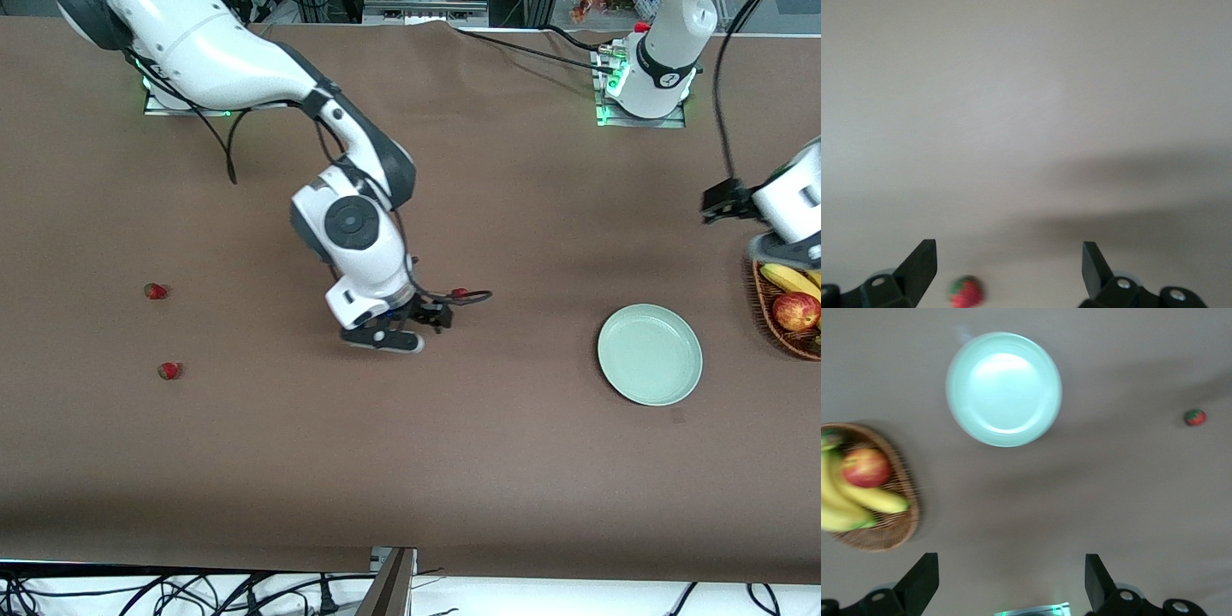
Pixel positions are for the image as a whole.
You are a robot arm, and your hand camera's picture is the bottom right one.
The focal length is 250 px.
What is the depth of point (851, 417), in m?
0.478
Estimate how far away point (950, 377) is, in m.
0.439
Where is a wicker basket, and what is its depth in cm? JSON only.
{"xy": [899, 532], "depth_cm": 53.8}
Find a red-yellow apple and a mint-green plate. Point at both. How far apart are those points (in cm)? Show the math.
Red-yellow apple: pixel (865, 467), depth ≈ 44.9 cm
Mint-green plate: pixel (1004, 388), depth ≈ 46.3 cm
Difference across the image ≈ 29.1 cm
Depth difference = 46.3 - 44.9 = 1.4 cm
Straight-line distance = √(difference across the image² + depth difference²) = √(29.1² + 1.4²) = 29.1 cm
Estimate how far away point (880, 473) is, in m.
0.469
